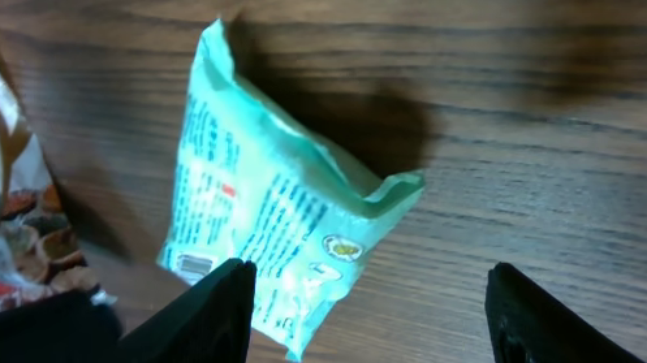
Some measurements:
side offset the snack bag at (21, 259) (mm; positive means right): -170
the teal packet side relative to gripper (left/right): left
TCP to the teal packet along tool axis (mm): 30
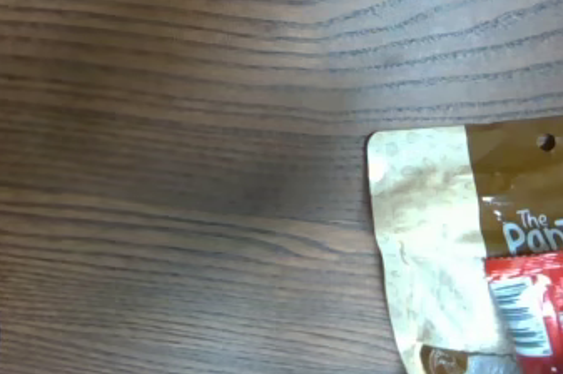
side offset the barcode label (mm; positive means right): 101
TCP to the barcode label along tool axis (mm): 101
